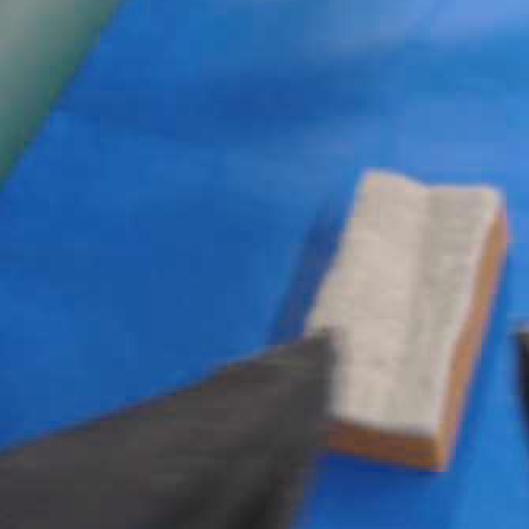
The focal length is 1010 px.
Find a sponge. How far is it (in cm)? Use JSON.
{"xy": [407, 291], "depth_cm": 33.7}
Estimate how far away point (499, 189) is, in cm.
40.9
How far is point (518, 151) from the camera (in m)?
0.42
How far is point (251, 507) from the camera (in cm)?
9.1
